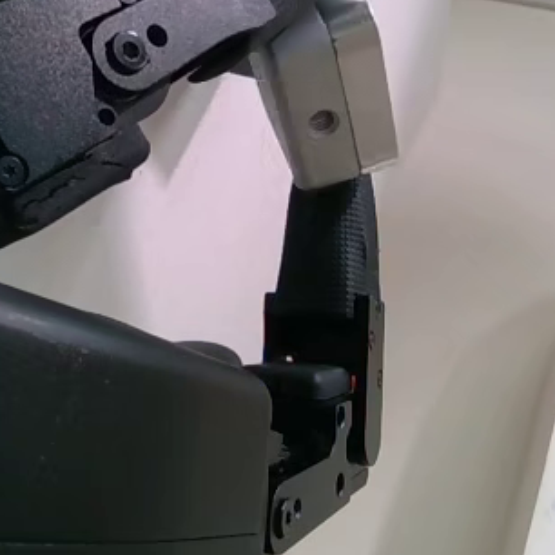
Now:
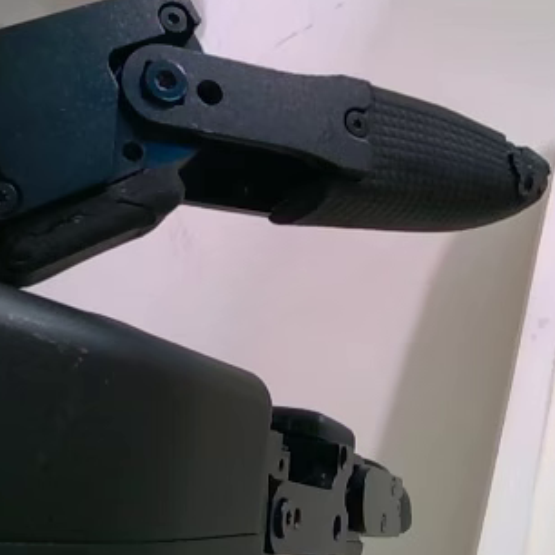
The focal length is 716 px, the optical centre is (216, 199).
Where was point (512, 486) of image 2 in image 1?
out of view
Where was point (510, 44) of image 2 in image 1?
[532, 178]
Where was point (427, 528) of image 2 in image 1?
out of view
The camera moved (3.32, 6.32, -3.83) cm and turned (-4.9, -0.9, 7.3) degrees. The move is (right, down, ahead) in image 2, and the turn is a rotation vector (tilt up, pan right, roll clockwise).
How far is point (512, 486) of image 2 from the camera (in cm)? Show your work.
Same point in image 1: out of view, so can't triangulate
Estimated depth ≈ 66.9 cm
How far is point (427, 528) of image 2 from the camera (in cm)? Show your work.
Same point in image 1: out of view, so can't triangulate
Estimated depth ≈ 87.8 cm
